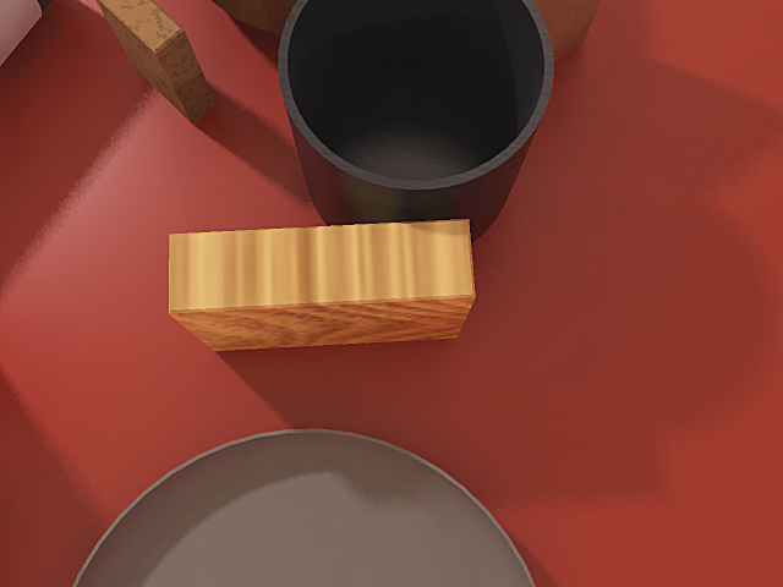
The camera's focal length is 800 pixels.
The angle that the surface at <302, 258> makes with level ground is 0°.
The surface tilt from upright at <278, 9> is 9°.
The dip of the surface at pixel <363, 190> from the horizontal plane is 90°.
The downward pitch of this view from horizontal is 76°.
